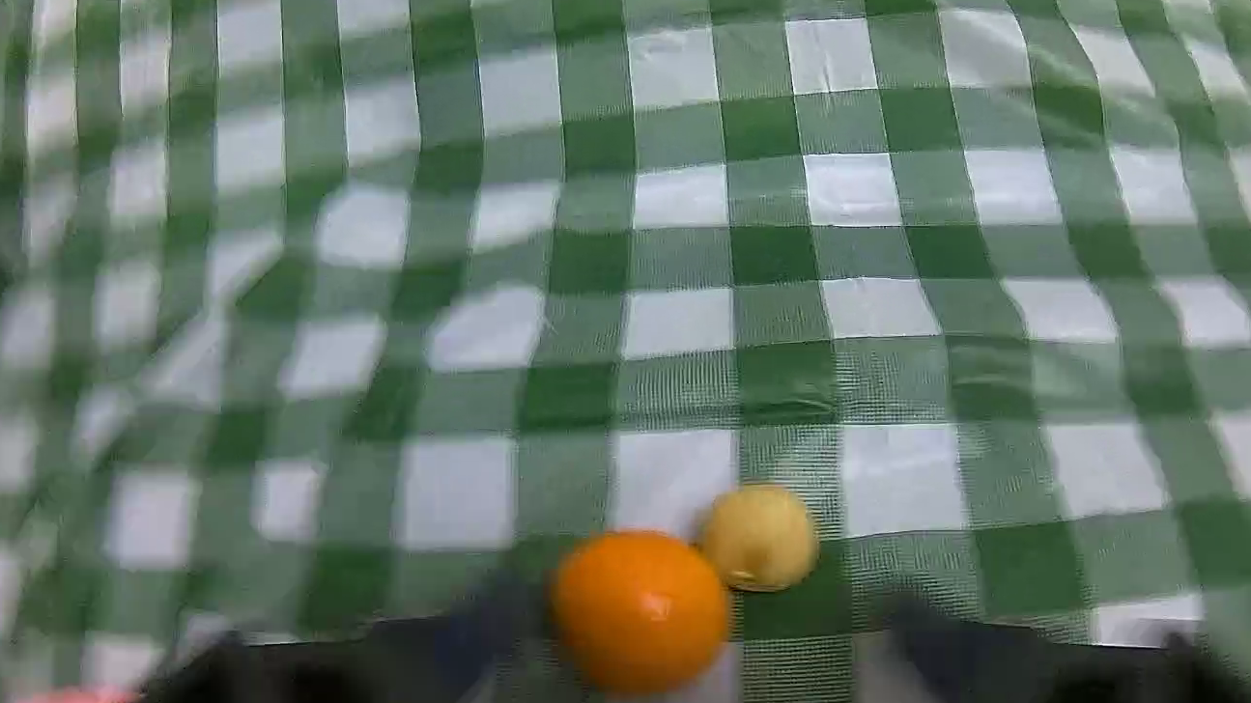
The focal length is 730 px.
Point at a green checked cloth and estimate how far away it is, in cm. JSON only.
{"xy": [714, 151], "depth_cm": 25.4}
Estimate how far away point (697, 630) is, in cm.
14.6
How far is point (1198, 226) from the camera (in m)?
0.223
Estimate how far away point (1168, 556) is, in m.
0.161
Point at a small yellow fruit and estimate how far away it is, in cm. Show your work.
Pixel: (759, 537)
Endpoints: (726, 492), (795, 584)
Size in pixels = sqrt((795 - 726)^2 + (584 - 492)^2) = 115 px
Real size: about 2.7 cm
Depth = focal length * real size / size in pixels = 730 * 2.7 / 115 = 17.1 cm
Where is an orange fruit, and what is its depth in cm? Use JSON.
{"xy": [641, 611], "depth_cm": 14.4}
